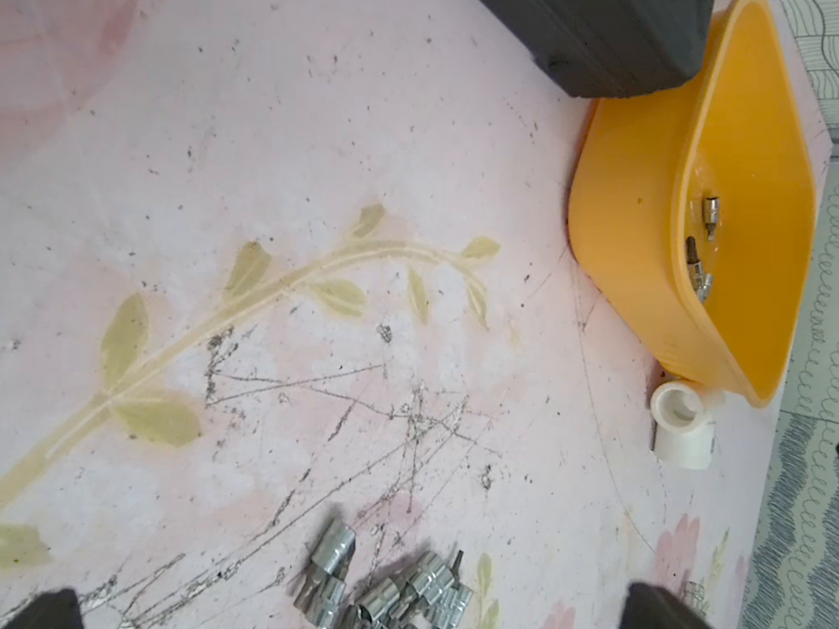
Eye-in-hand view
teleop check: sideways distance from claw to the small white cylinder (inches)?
right: 9.3 inches
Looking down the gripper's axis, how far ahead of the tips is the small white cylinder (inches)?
10.5 inches
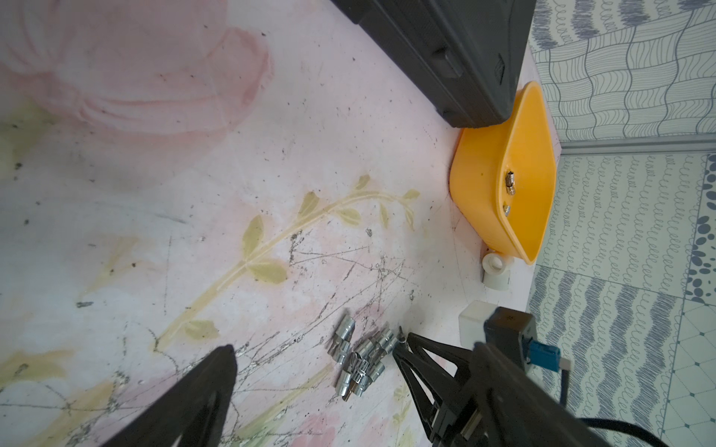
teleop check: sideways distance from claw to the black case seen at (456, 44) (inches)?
right: 2.9 inches
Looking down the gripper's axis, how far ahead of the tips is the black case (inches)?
6.1 inches
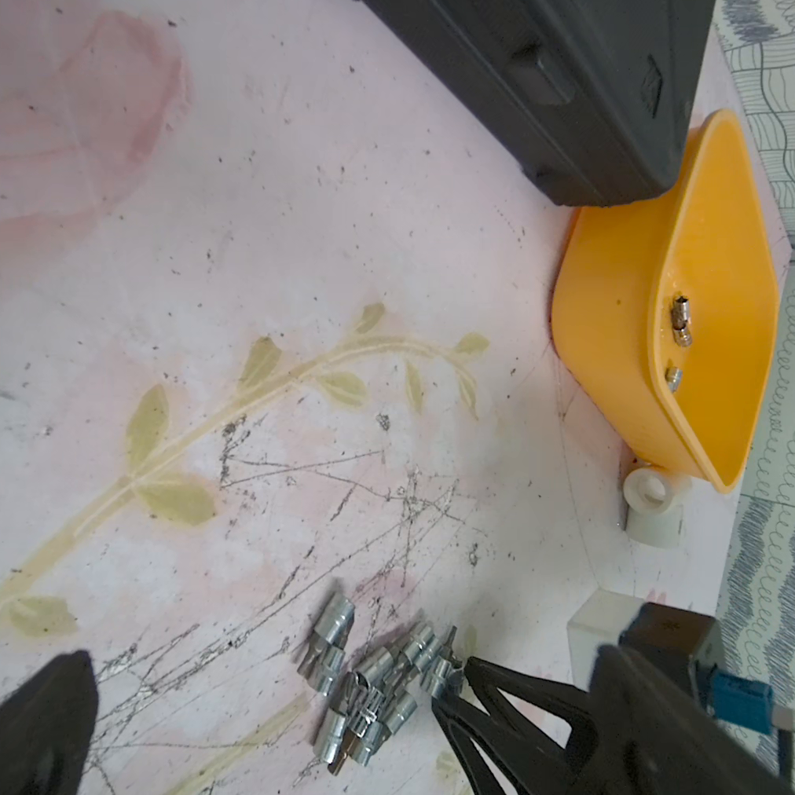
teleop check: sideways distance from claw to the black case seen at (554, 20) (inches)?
right: 2.9 inches
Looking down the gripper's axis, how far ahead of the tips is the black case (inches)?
6.1 inches
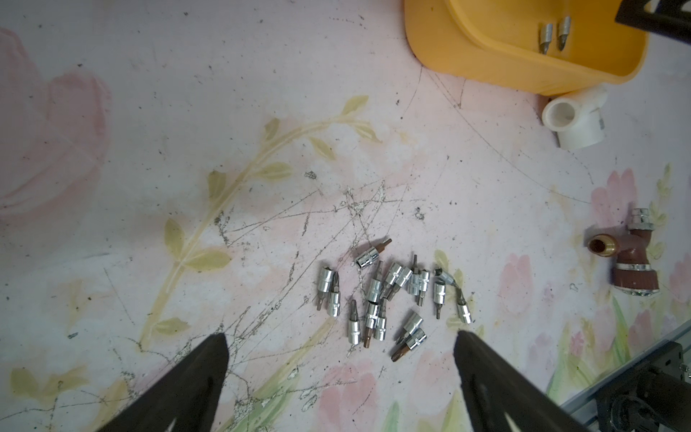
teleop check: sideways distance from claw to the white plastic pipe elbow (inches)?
right: 9.6 inches
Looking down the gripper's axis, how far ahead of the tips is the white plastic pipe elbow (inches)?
8.2 inches
